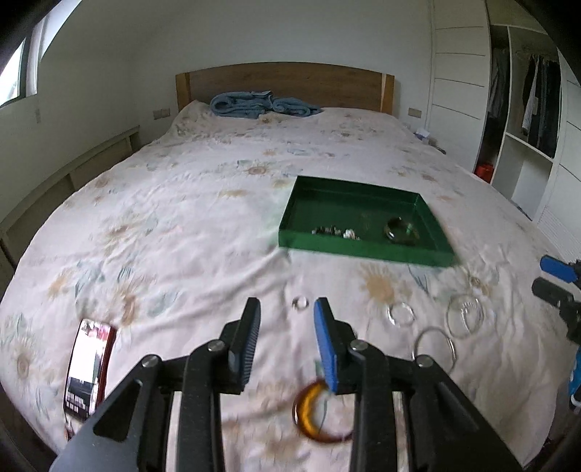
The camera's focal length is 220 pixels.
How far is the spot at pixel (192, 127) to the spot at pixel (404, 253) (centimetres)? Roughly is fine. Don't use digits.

One hundred thirty-nine centimetres.

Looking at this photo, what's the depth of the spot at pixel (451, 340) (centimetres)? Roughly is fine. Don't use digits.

Twenty-one centimetres.

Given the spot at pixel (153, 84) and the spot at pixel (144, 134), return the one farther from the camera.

The spot at pixel (144, 134).

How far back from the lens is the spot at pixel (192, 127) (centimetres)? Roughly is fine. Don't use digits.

One hundred eighteen centimetres.

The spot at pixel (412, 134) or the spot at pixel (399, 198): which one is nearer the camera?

The spot at pixel (399, 198).

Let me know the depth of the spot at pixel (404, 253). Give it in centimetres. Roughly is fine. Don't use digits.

Thirty-one centimetres.

